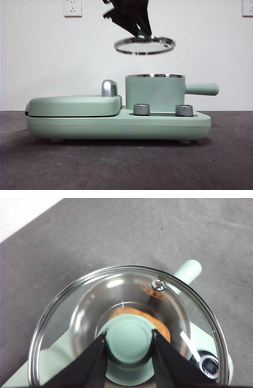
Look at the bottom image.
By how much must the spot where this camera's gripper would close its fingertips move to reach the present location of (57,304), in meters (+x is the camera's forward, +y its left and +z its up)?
(0.039, 0.066, 0.019)

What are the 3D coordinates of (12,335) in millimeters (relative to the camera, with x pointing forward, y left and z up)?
(361, 233, -86)

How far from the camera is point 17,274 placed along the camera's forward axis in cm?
42.0

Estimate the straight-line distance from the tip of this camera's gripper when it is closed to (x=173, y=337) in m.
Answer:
0.075

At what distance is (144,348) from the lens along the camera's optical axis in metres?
0.108

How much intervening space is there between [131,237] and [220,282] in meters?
0.245

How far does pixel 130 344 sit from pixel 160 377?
0.024 meters

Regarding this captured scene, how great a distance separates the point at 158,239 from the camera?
1.545ft

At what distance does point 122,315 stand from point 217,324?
0.091 meters

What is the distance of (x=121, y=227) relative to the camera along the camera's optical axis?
0.485 meters

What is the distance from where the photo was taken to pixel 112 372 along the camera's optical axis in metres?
0.118

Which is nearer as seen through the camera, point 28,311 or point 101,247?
point 28,311

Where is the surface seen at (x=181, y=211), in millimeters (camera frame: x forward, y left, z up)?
(515, -149, 234)

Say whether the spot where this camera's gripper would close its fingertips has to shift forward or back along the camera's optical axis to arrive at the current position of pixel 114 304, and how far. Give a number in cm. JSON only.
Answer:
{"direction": "forward", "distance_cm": 7.2}

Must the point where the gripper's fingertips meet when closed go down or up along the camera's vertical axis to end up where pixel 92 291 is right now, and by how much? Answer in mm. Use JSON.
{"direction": "up", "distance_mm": 31}

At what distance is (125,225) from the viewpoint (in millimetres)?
488

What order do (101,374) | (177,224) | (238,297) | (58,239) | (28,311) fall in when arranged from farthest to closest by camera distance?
(177,224) > (58,239) > (238,297) > (28,311) > (101,374)

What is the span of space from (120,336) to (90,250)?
1.237 feet

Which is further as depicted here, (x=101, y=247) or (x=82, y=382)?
(x=101, y=247)

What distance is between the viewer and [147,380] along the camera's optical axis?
0.141 meters

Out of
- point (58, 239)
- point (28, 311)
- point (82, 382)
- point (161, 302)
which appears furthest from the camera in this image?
point (58, 239)

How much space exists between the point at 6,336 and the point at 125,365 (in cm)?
35.4

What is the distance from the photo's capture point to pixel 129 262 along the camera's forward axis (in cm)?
44.0

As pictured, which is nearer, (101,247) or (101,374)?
(101,374)

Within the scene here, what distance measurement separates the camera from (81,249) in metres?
0.453

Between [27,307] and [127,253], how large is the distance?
0.849 feet

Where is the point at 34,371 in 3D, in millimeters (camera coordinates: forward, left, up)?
(141, 74, -62)
